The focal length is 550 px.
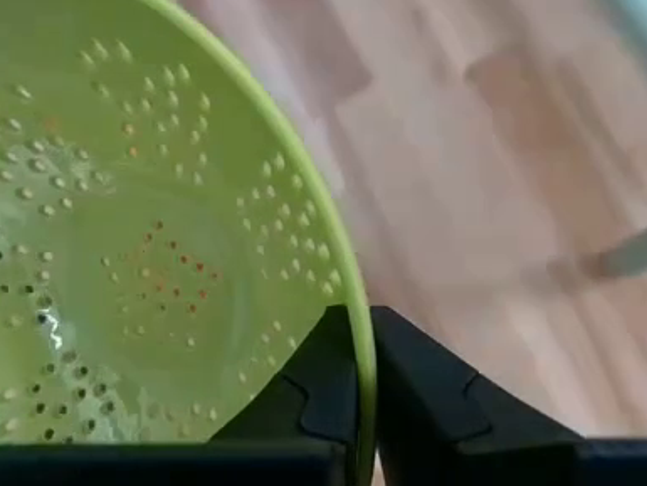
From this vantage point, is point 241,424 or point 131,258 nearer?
point 241,424

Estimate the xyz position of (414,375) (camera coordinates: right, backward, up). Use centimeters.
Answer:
(1.2, -7.5, -1.8)

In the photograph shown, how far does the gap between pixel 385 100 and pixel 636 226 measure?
15.0 centimetres

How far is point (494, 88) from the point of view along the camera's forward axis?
30.4 centimetres

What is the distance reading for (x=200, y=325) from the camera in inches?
5.56

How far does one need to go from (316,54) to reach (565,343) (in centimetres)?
21.6

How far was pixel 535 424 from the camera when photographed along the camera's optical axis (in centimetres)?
6.2

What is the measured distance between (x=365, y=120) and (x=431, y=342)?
24.6 centimetres

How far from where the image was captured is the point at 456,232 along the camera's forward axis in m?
0.298

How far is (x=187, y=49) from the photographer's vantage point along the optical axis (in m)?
0.101

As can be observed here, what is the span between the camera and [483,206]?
0.297 m

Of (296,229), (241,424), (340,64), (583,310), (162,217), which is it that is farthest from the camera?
(340,64)

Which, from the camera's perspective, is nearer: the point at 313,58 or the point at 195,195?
the point at 195,195

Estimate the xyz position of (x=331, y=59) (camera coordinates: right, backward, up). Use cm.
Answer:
(0.5, -32.7, 11.1)

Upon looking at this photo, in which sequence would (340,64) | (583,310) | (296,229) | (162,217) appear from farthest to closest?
(340,64), (583,310), (162,217), (296,229)

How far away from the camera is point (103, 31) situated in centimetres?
10.5

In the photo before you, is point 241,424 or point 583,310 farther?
point 583,310

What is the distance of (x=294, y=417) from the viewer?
6.3cm

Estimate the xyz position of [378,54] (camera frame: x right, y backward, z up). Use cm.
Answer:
(3.3, -32.1, 11.2)

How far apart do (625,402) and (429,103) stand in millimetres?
186

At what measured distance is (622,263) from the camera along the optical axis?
272 millimetres

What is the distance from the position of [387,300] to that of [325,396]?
0.235m

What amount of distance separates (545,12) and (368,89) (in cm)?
10.7
